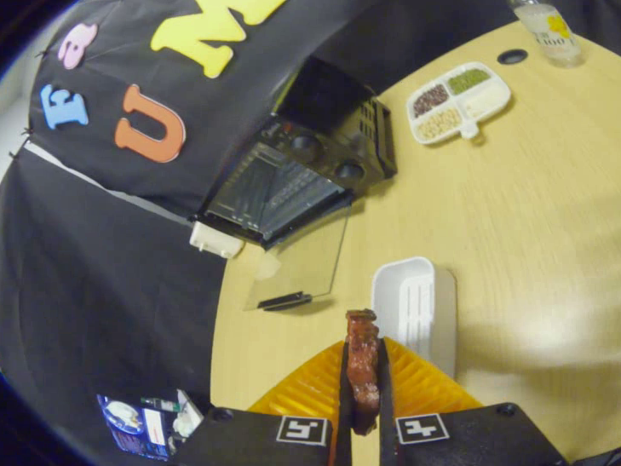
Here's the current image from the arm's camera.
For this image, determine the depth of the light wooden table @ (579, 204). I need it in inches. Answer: 5.7 in.
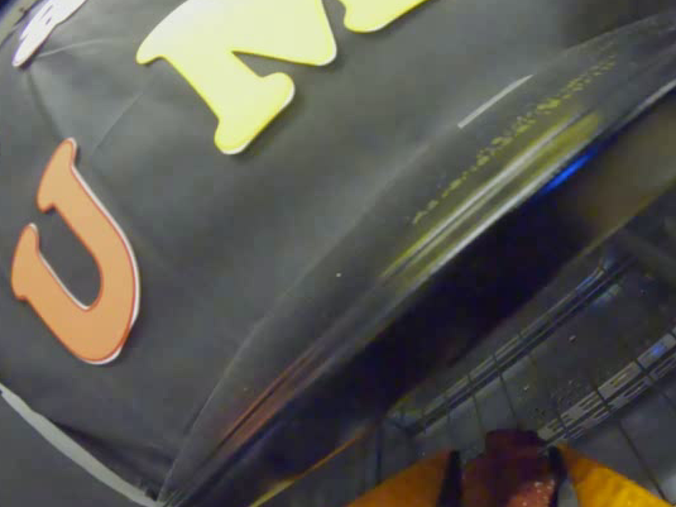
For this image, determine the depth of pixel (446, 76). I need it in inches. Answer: 15.6 in.
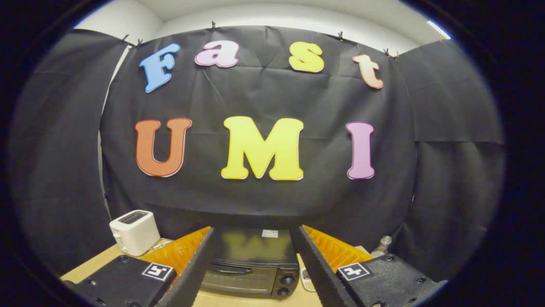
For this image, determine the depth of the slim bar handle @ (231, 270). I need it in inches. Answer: 10.7 in.
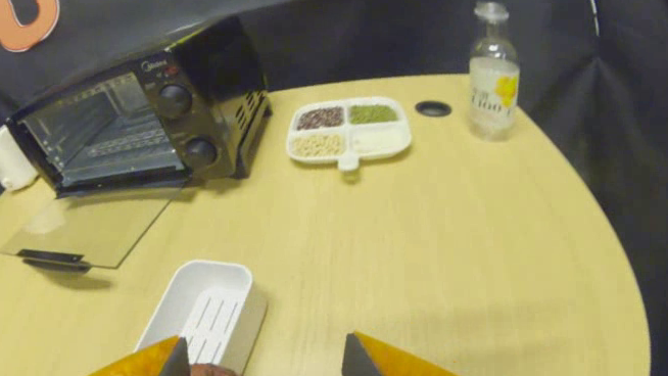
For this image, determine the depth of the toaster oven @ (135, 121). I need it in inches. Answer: 20.7 in.
